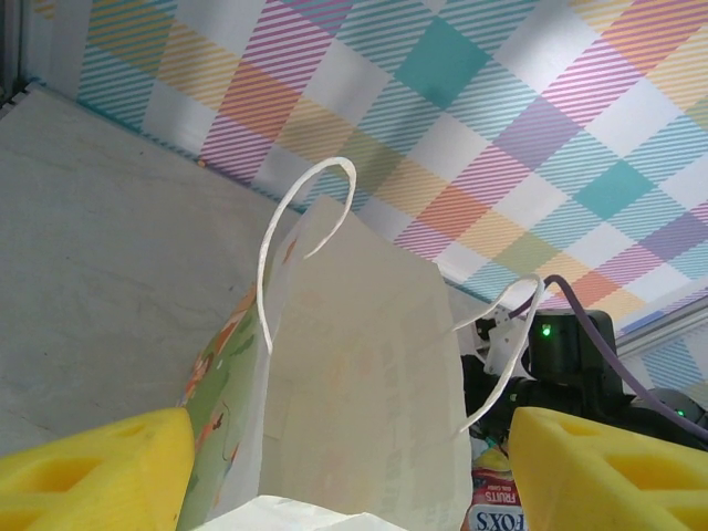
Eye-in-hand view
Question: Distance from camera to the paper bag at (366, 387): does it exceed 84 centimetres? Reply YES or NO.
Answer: NO

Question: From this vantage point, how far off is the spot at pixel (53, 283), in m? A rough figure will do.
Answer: 0.44 metres or so.

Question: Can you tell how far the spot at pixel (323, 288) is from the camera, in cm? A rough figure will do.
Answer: It's roughly 38 centimetres from the lens.

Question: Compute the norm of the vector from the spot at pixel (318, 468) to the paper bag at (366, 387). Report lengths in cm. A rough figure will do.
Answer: Straight line: 10 centimetres.

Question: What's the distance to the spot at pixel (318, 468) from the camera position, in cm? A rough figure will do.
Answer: It's roughly 40 centimetres from the lens.

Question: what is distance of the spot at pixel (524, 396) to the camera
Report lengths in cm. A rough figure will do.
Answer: It's 41 centimetres away.

